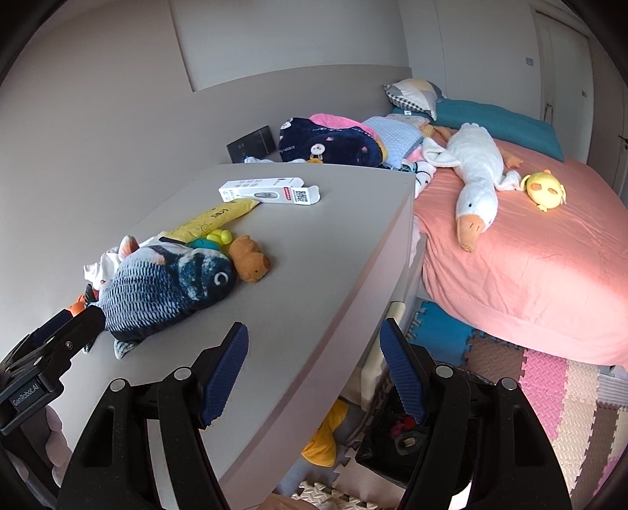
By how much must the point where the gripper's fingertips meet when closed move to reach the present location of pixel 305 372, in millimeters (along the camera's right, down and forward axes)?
(-7, 42, 35)

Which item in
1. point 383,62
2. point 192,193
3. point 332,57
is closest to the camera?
point 192,193

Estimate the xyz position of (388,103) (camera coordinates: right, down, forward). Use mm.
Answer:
(548, -1183, 1430)

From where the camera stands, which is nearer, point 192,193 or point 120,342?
point 120,342

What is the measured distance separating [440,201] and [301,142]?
486mm

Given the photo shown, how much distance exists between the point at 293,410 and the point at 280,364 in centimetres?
4.2

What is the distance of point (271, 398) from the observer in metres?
0.146

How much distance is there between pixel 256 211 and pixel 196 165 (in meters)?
0.333

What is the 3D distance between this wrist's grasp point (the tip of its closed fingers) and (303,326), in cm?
5.8

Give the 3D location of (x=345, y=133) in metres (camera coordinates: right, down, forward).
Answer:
(0.084, -0.342, 0.563)

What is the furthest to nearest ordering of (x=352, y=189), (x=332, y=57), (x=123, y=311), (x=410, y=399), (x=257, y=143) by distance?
(x=332, y=57) → (x=257, y=143) → (x=352, y=189) → (x=123, y=311) → (x=410, y=399)

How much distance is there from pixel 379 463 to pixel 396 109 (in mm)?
2041

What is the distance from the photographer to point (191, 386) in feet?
0.224

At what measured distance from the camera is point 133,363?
0.178 meters

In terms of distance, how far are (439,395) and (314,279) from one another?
161 mm

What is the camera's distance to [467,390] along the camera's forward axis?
0.200 feet

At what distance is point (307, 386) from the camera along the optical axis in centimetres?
17.0

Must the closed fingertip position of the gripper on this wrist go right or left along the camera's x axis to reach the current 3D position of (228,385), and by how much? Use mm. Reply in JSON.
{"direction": "left", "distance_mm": 37}

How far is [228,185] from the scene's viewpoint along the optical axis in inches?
14.17

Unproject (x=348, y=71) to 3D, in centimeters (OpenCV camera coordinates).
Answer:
(17.3, -97.6, 92.1)

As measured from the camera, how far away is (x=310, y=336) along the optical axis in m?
0.178

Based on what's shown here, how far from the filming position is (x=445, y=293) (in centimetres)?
76.7

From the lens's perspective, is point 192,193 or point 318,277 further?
point 192,193

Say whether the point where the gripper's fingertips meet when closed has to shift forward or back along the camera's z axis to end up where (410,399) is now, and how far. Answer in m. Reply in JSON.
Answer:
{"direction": "back", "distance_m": 0.055}

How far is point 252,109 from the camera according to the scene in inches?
23.25

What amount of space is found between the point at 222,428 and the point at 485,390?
16.1cm

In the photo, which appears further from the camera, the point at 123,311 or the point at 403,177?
the point at 403,177
